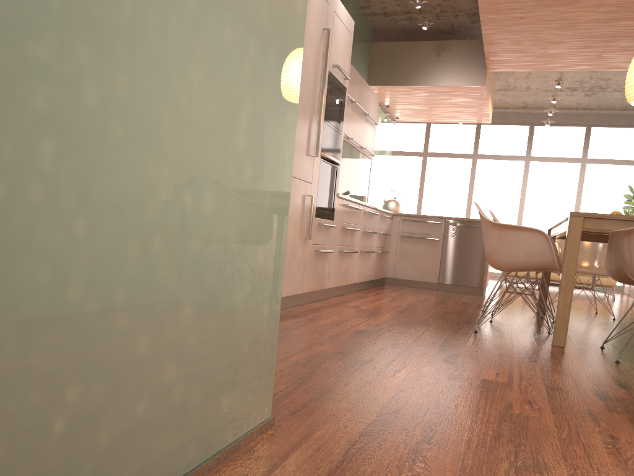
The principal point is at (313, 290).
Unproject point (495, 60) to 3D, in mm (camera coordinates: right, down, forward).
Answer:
(2171, -2747, 6514)

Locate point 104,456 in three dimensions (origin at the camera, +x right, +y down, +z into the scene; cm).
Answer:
(-33, 26, 86)

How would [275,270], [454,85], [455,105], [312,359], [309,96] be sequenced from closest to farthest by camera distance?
[275,270], [312,359], [309,96], [454,85], [455,105]

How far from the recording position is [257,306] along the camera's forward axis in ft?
4.37

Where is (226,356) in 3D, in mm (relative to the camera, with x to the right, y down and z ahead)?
(-192, 143, 1208)

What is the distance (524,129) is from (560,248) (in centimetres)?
648

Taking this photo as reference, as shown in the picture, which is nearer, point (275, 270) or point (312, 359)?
point (275, 270)

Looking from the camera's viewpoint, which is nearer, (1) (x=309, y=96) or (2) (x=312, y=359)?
(2) (x=312, y=359)

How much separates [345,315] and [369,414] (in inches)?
82.7

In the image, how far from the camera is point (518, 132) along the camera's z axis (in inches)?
431

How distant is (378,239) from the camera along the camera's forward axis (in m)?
6.18

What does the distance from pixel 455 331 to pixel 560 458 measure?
210cm

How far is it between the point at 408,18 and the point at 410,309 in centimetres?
447

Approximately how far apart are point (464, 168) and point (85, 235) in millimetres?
11387

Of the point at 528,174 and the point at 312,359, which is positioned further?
the point at 528,174

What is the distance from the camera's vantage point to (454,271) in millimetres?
6545

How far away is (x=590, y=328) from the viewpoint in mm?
4339

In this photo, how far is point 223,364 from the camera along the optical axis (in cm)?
120

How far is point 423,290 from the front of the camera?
6443mm

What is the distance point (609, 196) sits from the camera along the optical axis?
10.5m

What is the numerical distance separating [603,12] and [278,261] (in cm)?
513

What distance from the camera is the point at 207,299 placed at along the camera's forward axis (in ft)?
3.62

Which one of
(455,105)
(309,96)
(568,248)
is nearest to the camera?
(568,248)
